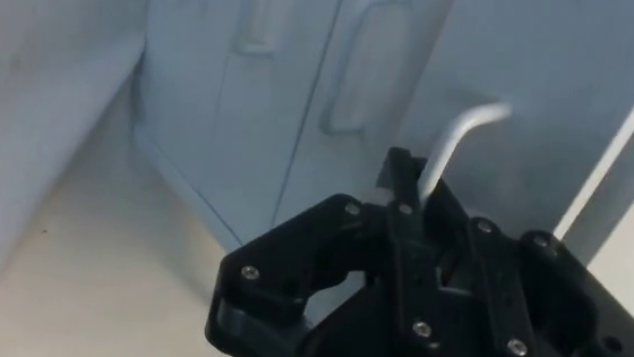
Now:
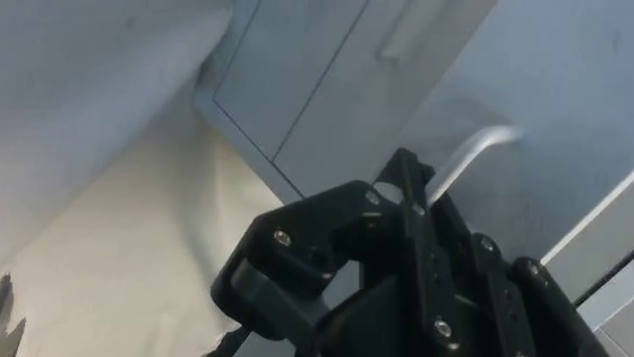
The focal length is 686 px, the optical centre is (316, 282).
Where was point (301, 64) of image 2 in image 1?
[203, 74]
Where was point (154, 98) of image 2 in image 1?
[65, 136]
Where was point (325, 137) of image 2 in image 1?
[235, 153]
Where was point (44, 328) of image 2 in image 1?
out of view
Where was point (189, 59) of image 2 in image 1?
[98, 89]
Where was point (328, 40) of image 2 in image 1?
[218, 41]
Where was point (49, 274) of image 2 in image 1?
[29, 334]
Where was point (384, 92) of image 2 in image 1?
[272, 89]
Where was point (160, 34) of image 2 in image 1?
[55, 67]
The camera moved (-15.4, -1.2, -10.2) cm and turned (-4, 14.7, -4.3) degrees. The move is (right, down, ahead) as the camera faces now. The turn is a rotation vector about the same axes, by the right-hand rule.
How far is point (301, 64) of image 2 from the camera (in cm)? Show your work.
Match in image 1: (203, 74)
Lens distortion: small
With the camera's turn undone = (203, 74) rotated by (4, -14.7, 4.3) degrees = (25, -14)
Shift in x = 25 - 301 = -276 px
Pixels from centre = 25 - 316 = -291 px
Depth = (focal length × move right - pixels from centre × move ahead) / shift = (686 × (-15.4) - (-291) × (-10.2)) / (-276) = (-10564.4 - 2968.2) / (-276) = -13532.6 / (-276) = 49.0 cm
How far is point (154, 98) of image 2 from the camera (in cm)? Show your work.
Match in image 1: (65, 136)
Lens distortion: small
With the camera's turn undone = (65, 136) rotated by (4, -14.7, 4.3) degrees = (-152, 31)
Shift in x = -152 - 154 = -306 px
Pixels from centre = -152 - 316 = -468 px
Depth = (focal length × move right - pixels from centre × move ahead) / shift = (686 × (-15.4) - (-468) × (-10.2)) / (-306) = (-10564.4 - 4773.6) / (-306) = -15338 / (-306) = 50.1 cm
